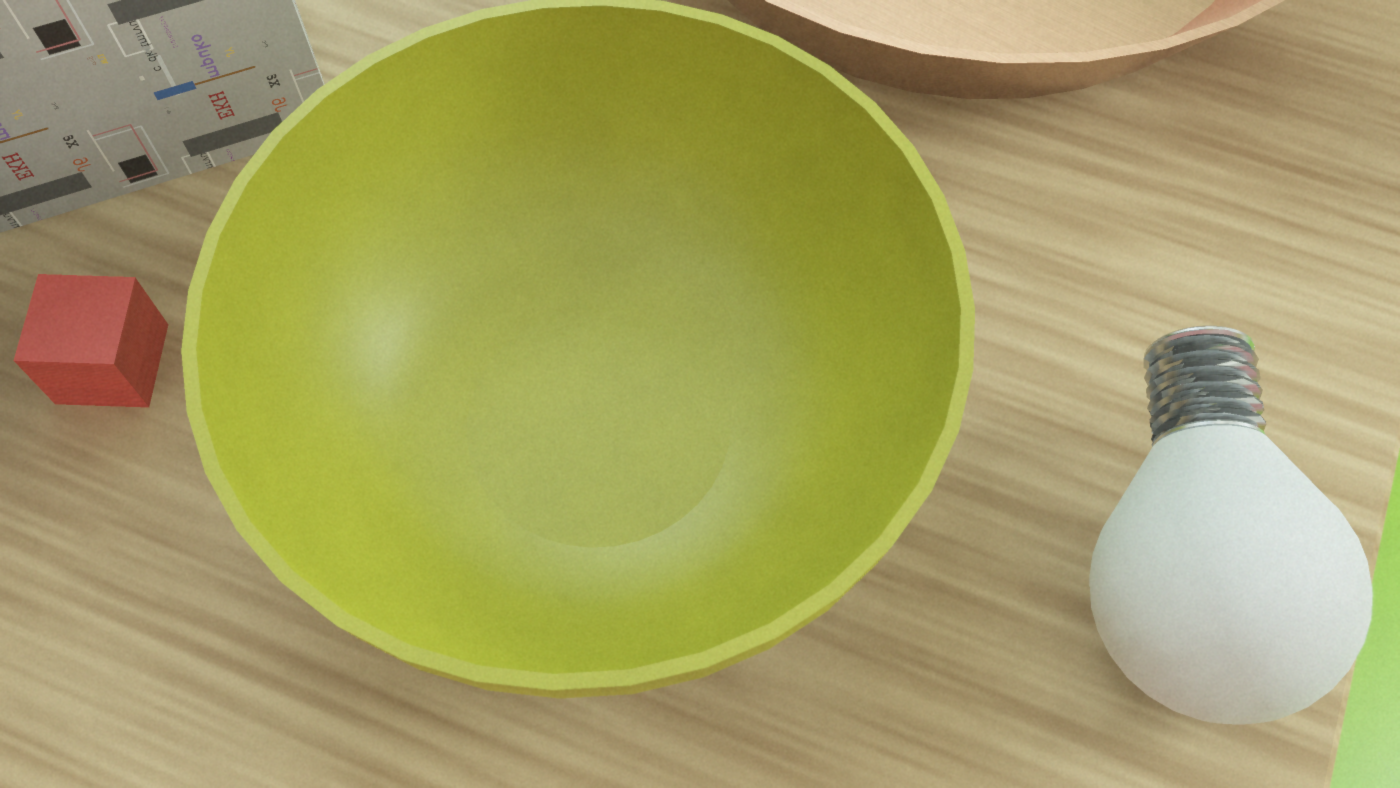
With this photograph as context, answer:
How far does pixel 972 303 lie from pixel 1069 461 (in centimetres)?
7.5

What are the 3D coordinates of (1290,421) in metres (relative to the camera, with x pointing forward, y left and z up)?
(0.355, -0.151, -0.007)

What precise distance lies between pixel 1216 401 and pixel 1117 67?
104mm

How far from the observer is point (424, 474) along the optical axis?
1.118ft

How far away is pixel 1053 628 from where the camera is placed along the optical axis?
0.331 metres

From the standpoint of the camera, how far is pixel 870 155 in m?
0.324

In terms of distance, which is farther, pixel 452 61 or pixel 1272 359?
pixel 1272 359

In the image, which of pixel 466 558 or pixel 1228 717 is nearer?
pixel 1228 717

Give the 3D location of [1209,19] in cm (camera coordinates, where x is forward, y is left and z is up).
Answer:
(38.9, -14.2, 10.5)

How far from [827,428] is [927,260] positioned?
4.9 centimetres

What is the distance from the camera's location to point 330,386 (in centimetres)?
33.4

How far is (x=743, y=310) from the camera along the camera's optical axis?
0.360 meters

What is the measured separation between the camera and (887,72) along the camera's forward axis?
384 mm

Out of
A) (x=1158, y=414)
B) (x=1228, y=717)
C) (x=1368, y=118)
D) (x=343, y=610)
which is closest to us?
(x=343, y=610)

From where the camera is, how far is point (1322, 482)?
13.70 inches

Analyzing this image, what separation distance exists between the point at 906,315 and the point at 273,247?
0.483 feet

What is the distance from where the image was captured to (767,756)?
1.042 ft
